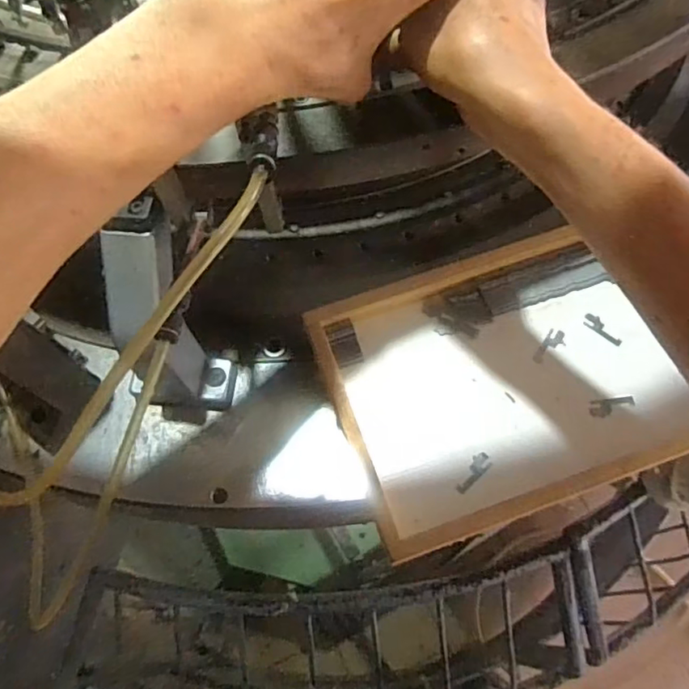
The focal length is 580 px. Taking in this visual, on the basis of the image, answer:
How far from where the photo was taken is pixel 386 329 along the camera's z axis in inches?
18.73

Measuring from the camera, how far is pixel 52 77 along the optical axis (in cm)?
21.5

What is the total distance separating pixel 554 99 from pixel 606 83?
0.391 ft

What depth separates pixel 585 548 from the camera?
0.61 m

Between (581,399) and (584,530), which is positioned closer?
(581,399)

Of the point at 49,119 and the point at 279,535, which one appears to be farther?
the point at 279,535

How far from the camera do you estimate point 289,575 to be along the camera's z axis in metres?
1.29

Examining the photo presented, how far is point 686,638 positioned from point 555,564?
3.612ft

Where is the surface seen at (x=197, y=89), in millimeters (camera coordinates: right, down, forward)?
(-59, -102, 231)

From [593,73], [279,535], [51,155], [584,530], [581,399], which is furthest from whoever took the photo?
[279,535]

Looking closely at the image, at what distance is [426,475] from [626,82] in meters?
0.29

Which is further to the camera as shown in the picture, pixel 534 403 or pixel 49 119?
pixel 534 403

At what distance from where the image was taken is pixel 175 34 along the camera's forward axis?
227 millimetres

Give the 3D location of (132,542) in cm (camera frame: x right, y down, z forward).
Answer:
(-45.8, 42.7, 125.0)

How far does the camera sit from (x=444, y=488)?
42.5cm

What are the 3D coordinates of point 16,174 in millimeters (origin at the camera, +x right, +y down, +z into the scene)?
(-116, -60, 204)

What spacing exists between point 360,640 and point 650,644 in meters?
0.71

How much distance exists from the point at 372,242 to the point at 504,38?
0.871 ft

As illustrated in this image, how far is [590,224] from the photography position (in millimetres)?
273

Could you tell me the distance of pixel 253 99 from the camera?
0.822 feet

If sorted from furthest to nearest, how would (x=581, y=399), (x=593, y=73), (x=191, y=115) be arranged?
(x=581, y=399)
(x=593, y=73)
(x=191, y=115)

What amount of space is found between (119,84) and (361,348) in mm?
288

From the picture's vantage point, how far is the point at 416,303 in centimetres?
48.2
